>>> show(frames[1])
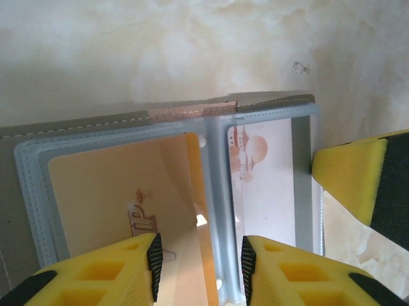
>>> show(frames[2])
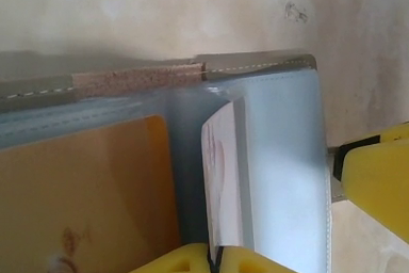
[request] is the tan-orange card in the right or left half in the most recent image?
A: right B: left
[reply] B
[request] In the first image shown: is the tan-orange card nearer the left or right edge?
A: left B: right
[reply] A
